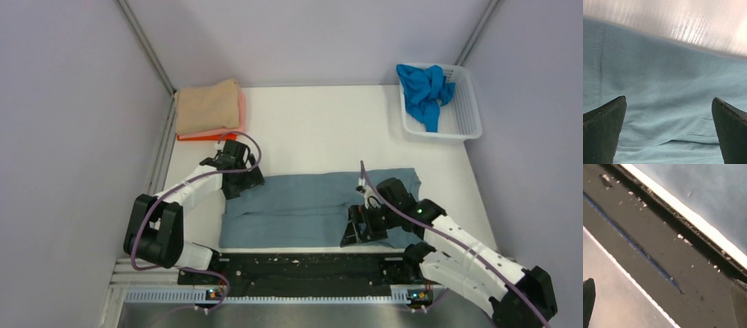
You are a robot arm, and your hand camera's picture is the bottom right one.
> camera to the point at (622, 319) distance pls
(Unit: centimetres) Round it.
The camera is 40 cm from the point at (622, 319).
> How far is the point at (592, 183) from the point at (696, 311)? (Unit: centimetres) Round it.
My estimate is 21 cm.
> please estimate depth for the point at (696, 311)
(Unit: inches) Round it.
10 in or so.
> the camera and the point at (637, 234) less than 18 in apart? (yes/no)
Yes.
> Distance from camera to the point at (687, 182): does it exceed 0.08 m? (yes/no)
Yes.
